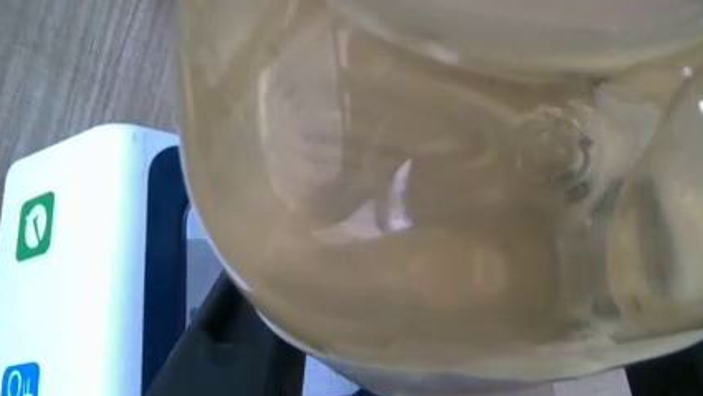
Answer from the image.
What distance is the spot at pixel (58, 264) from the camera at? Use a full sentence. Answer: The photo places the spot at pixel (58, 264) at a depth of 0.151 m.
Ranking the spot at pixel (66, 7) and the spot at pixel (133, 173) by distance from the camera, which comes out farther? Use a full sentence. Answer: Between the spot at pixel (66, 7) and the spot at pixel (133, 173), the object deeper in the scene is the spot at pixel (66, 7).
What's the straight distance from the spot at pixel (113, 255) over to the spot at pixel (45, 270)? Use a full sentence. Answer: The vector from the spot at pixel (113, 255) to the spot at pixel (45, 270) has a length of 0.024 m.
Taking depth into account, what's the distance between the spot at pixel (91, 272) and the spot at pixel (133, 173)? Use a full sentence. Answer: The real-world distance between the spot at pixel (91, 272) and the spot at pixel (133, 173) is approximately 0.028 m.
